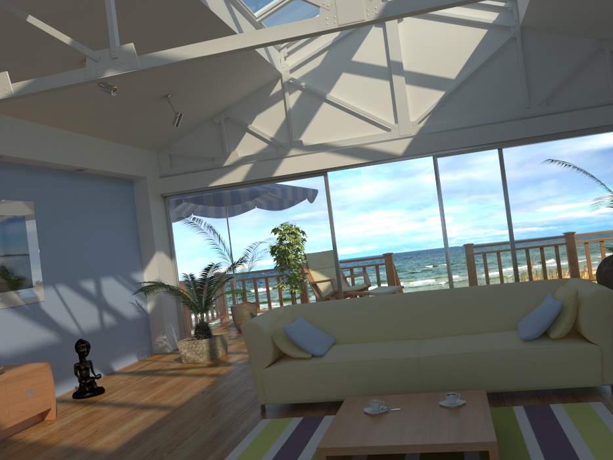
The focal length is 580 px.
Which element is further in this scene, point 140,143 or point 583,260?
point 140,143

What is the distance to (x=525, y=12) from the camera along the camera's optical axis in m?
6.12

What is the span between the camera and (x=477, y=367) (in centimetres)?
368

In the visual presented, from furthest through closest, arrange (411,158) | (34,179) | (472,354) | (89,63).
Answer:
1. (411,158)
2. (34,179)
3. (472,354)
4. (89,63)

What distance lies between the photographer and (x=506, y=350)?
3.66m

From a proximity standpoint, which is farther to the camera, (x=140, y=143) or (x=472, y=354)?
(x=140, y=143)

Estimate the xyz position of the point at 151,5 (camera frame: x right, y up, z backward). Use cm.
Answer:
(-121, 176, -457)

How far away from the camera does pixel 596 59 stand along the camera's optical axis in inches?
252

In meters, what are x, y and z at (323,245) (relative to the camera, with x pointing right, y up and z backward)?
(0.21, -0.19, -7.18)

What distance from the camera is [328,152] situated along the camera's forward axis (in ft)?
23.1

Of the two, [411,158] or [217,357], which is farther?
[411,158]

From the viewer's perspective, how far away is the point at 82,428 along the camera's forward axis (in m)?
4.28

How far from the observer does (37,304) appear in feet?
17.6

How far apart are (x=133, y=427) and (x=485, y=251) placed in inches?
169

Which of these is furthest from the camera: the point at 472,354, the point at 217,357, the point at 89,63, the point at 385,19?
the point at 217,357

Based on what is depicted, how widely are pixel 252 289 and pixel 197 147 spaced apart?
6.47 ft

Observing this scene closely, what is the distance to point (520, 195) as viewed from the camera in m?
6.58

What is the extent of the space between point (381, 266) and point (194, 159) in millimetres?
6956

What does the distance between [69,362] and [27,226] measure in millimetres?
1392

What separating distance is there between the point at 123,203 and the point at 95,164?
2.94 ft

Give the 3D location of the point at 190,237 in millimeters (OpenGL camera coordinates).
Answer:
(-1513, -94, -7596)

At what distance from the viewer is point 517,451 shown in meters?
2.85

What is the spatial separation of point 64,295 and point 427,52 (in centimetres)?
481
